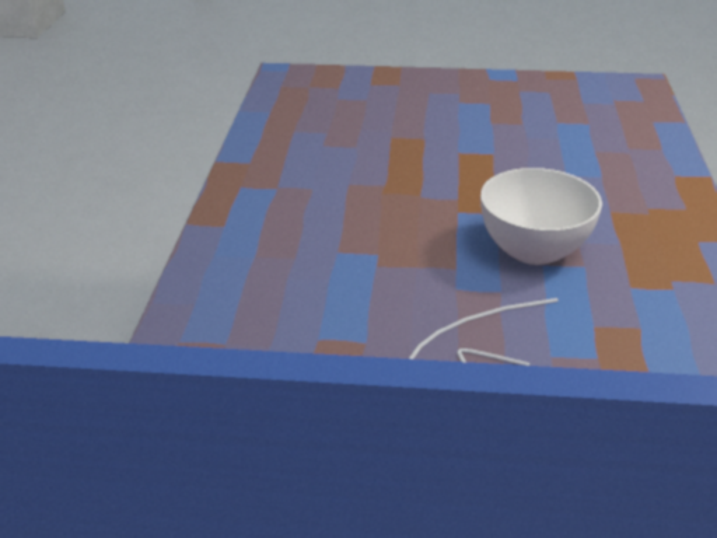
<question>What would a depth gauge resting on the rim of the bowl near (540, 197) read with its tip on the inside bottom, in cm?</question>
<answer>6.1</answer>
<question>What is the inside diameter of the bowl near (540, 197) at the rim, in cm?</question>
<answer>12.4</answer>
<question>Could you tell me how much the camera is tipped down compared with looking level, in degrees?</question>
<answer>36</answer>
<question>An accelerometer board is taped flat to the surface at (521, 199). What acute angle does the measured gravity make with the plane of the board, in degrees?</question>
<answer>26</answer>
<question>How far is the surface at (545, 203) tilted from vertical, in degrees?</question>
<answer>29</answer>
